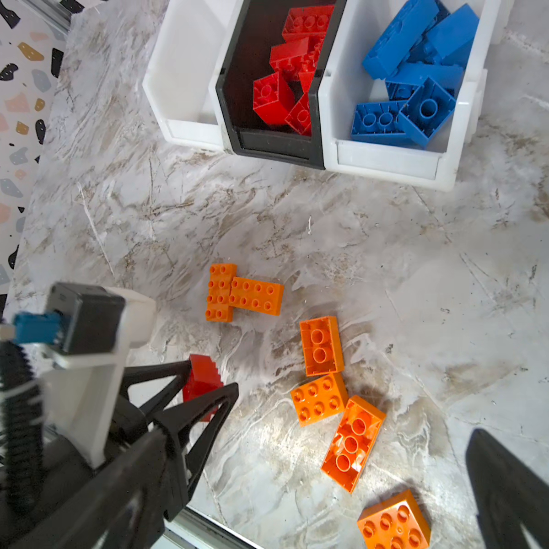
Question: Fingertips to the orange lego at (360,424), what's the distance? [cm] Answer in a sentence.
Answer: Distance from the claw tips to the orange lego at (360,424) is estimated at 19.4 centimetres.

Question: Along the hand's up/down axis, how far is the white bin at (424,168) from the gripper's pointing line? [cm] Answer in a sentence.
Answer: On the wrist cam picture, the white bin at (424,168) is away from where the fingers aim, vertically, by 4.5 centimetres up.

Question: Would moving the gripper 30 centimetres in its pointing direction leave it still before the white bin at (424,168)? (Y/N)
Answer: N

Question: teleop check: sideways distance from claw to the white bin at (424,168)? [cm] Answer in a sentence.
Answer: The left/right displacement of the white bin at (424,168) relative to the tool tip is 9.2 centimetres right.

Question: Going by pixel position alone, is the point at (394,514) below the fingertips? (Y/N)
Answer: Y.

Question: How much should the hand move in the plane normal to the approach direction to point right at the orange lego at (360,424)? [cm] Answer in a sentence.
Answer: To center the orange lego at (360,424) on the tool axis, the gripper moves 4.1 centimetres right and 14.5 centimetres down.

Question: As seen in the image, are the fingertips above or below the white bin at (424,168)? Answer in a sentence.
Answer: The fingertips appear below the white bin at (424,168) in the image.

